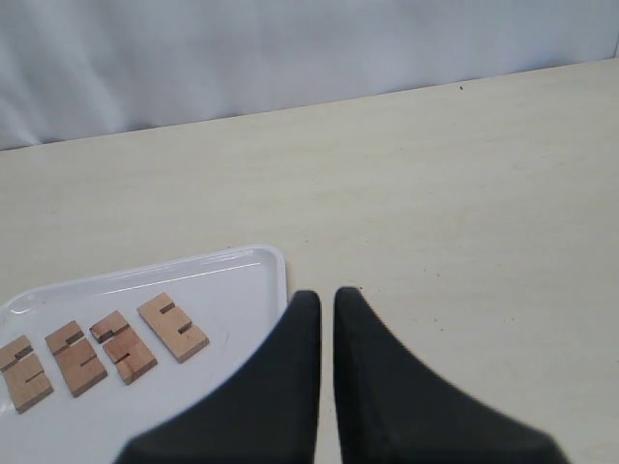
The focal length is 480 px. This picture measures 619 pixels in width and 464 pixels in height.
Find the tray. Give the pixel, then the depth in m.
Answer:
(227, 289), 0.402 m

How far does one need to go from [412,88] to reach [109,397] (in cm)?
54.2

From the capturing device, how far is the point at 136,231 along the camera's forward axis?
0.505m

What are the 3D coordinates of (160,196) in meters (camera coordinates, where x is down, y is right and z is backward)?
(-0.019, -0.173, -0.556)

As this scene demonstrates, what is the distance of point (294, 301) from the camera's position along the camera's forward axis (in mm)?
109

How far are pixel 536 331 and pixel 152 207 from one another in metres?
0.404

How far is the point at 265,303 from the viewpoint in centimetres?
37.9

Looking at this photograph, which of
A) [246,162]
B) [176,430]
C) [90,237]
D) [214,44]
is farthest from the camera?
[214,44]

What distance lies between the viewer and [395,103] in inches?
25.83

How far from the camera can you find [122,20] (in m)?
0.622

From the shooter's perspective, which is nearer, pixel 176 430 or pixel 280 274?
pixel 176 430

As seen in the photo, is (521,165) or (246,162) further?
(246,162)

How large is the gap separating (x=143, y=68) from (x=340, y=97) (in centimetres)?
27.8

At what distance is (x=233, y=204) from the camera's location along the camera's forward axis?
1.686 ft

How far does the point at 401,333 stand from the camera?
13.13 inches

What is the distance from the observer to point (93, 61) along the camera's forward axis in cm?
66.0

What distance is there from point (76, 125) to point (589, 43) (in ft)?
2.396

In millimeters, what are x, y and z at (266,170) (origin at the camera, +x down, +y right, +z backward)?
(-50, -50, -564)
